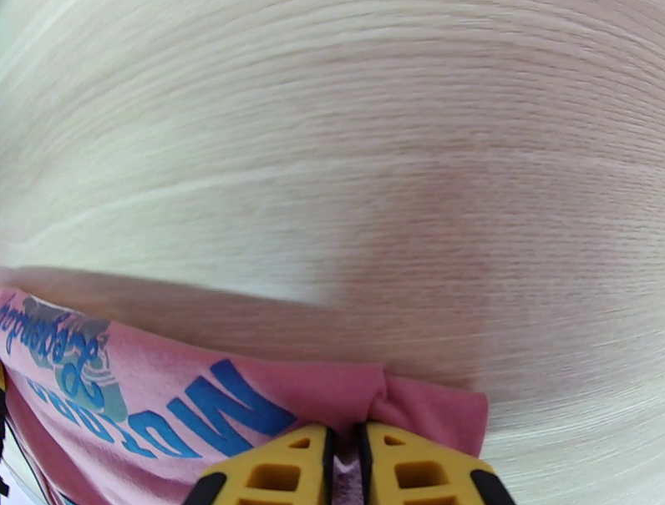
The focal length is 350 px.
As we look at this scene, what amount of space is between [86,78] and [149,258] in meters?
0.081

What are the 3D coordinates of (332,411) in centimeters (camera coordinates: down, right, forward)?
(3.9, 0.0, 8.1)

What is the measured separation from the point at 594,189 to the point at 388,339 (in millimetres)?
69

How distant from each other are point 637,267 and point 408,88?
0.082m

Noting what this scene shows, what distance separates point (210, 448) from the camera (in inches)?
3.42

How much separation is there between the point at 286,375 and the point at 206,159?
0.202 ft

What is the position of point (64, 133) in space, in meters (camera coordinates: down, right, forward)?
(-0.050, -0.110, 0.103)

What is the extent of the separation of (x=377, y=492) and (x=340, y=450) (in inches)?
1.11

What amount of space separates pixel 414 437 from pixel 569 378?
5.1 cm

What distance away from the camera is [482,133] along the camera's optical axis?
0.247ft

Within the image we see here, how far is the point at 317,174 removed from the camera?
0.281 feet

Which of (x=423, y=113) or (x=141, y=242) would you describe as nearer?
(x=423, y=113)

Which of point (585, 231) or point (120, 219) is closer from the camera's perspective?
point (585, 231)

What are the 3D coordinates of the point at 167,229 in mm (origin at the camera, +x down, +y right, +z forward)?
(-7, -50, 98)

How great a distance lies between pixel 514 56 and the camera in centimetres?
6.9

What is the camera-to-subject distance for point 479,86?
7.3cm

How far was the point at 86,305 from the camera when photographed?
11.4cm

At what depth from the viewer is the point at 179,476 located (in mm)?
95

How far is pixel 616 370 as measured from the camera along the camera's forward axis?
0.250 ft

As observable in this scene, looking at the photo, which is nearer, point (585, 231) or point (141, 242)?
point (585, 231)

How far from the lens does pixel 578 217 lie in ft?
0.240
